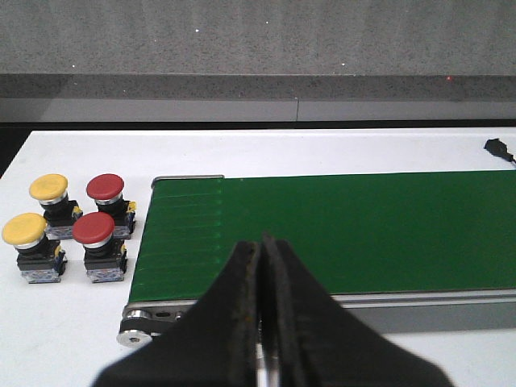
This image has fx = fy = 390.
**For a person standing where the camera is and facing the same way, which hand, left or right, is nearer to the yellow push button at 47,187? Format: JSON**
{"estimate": "left"}

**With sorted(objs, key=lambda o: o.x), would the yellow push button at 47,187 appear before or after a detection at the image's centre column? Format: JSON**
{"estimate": "before"}

